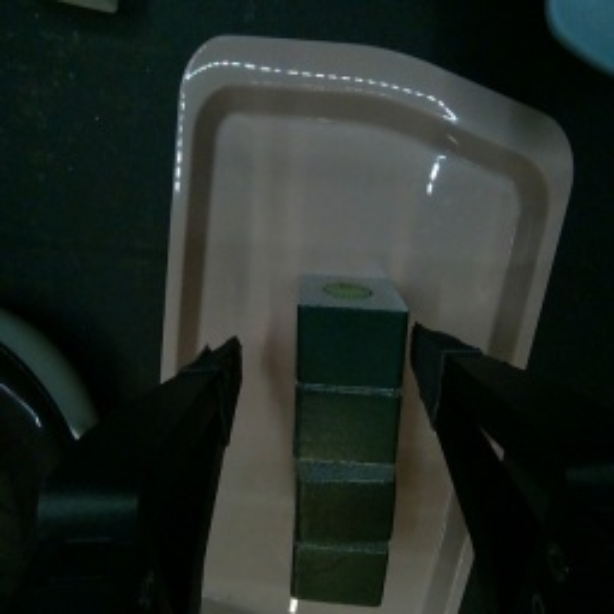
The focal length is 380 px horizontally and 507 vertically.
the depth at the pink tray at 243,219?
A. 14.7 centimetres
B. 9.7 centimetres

A.

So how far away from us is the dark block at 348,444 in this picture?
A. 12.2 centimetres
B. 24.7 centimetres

A.

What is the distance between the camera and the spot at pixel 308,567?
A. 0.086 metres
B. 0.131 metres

B.

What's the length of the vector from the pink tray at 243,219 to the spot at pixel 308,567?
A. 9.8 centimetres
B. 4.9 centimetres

A.

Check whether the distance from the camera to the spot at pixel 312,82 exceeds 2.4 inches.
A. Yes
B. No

A.

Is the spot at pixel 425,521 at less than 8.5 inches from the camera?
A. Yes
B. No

A.

